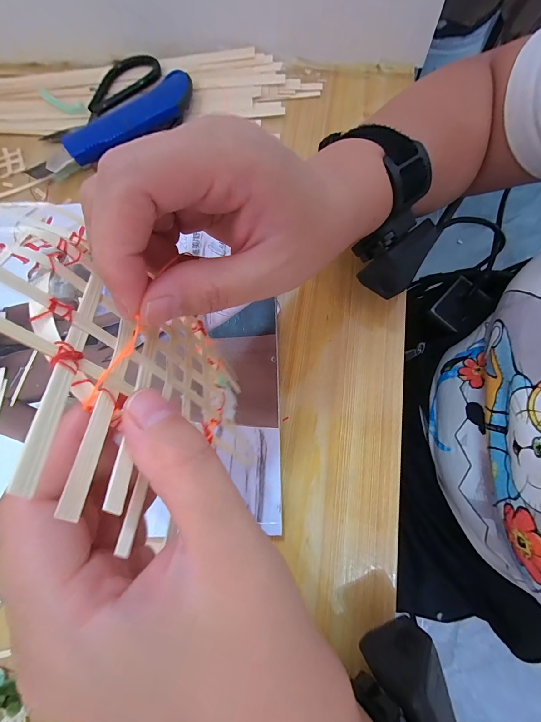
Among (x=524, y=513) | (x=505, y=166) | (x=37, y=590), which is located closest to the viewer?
(x=37, y=590)

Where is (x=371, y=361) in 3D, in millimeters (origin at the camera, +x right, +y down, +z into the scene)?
(79, 1, 239)

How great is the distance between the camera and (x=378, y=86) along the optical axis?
12.85 inches

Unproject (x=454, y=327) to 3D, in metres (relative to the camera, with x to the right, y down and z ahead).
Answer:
(0.193, -0.035, 0.320)

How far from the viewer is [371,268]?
0.219 meters

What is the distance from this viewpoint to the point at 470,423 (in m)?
0.268

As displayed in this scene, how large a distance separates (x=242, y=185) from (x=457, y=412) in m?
0.274

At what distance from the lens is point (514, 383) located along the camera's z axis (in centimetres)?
20.4

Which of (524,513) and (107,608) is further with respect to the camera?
(524,513)

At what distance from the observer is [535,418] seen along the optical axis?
18.8 centimetres

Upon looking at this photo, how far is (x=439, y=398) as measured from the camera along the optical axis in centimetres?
30.4

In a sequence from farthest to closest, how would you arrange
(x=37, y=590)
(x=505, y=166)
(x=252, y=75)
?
(x=252, y=75), (x=505, y=166), (x=37, y=590)

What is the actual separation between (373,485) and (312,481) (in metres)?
0.042

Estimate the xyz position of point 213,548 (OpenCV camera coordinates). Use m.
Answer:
(-0.017, 0.054, 0.089)

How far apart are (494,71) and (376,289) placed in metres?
0.175

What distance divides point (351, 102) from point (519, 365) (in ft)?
1.007

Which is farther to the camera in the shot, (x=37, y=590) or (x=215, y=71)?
(x=215, y=71)

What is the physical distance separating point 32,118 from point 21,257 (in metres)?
0.176

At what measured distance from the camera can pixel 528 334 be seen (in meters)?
0.202

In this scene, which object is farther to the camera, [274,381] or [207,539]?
[274,381]

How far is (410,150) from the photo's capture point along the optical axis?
0.188m

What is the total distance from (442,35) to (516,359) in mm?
624

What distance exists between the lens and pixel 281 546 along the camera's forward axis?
0.670 ft
